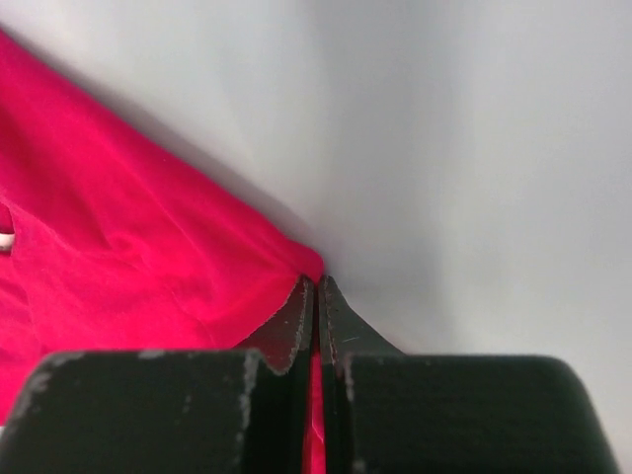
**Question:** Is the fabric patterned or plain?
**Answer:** The fabric is plain, with no printed pattern visible.

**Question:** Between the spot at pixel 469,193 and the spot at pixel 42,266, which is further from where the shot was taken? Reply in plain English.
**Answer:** The spot at pixel 42,266 is farther.

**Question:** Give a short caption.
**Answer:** Black gripper at the edge of a red cloth

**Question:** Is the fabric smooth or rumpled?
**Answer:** Rumpled, with soft folds

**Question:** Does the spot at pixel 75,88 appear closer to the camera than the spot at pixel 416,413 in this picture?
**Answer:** No.

